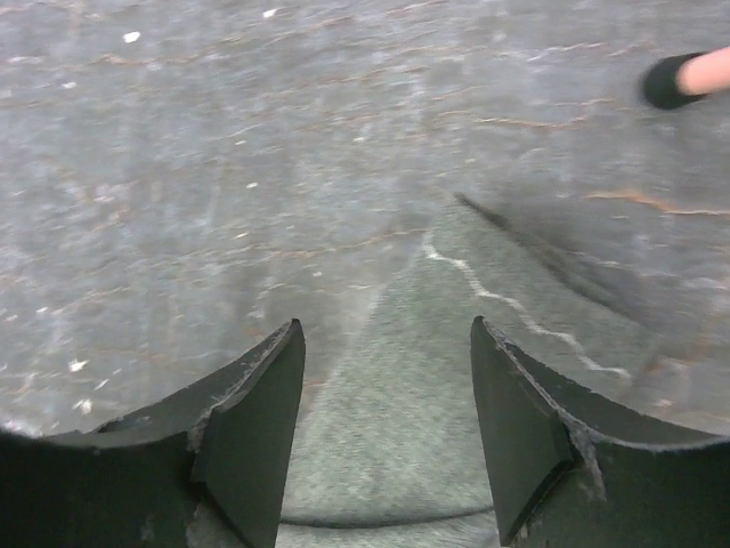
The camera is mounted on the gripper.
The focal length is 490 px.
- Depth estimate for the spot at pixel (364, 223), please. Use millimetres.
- 242 mm.
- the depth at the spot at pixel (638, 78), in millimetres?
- 202 mm.
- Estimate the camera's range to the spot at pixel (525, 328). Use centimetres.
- 19.1 cm.
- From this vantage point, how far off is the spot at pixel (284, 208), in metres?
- 0.260 m.
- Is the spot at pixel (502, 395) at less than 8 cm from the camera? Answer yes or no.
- No.
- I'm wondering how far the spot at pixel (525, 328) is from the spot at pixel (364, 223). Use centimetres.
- 9.3 cm.
